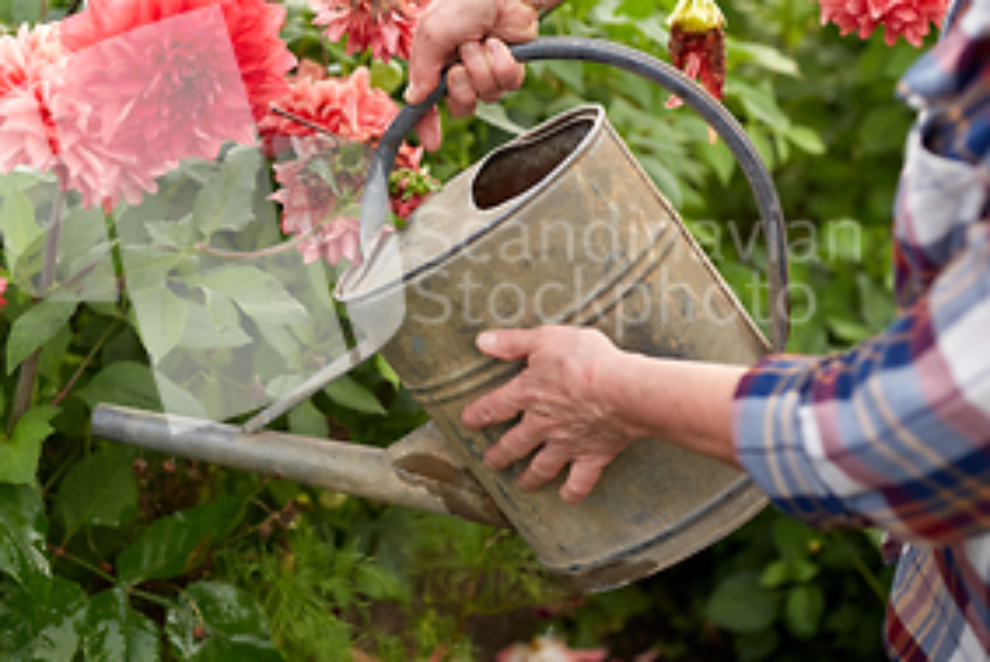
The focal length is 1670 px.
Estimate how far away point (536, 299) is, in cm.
121.2
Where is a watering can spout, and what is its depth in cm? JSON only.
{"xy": [316, 460], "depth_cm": 131.9}
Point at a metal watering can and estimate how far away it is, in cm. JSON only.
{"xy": [505, 278], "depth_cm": 119.4}
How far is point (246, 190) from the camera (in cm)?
143.0
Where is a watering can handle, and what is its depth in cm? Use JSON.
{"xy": [641, 71], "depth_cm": 125.9}
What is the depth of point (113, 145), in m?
1.246
